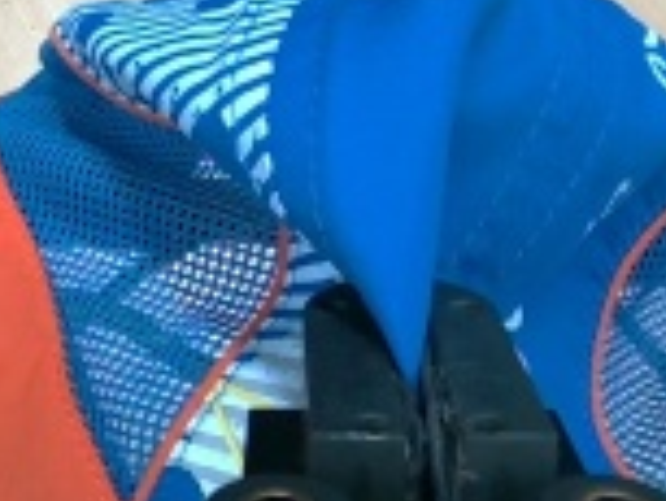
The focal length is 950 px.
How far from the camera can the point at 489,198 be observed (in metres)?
0.13

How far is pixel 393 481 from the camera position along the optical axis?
80mm

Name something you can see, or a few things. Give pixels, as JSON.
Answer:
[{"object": "cap", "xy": [350, 185]}]

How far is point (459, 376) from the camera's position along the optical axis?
0.09 meters

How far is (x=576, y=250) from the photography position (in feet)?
0.45

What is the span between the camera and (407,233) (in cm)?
9.6

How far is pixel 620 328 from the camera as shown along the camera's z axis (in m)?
0.14

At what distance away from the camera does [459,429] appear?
3.11 inches

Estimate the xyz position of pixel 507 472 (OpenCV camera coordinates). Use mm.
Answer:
(14, 18, 78)

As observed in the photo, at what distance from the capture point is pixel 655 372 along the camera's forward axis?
13.4cm

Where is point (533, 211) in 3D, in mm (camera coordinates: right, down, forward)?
(28, -5, 133)
